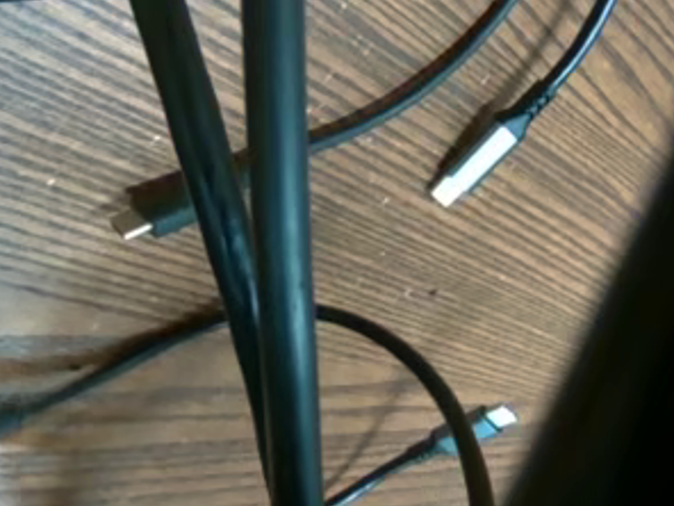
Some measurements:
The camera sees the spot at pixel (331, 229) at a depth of 0.207 metres.
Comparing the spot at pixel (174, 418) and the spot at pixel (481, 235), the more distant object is the spot at pixel (481, 235).
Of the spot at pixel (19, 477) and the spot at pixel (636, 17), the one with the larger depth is the spot at pixel (636, 17).
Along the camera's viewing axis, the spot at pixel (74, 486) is 0.206 metres out.
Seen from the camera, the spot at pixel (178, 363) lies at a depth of 0.203 metres.
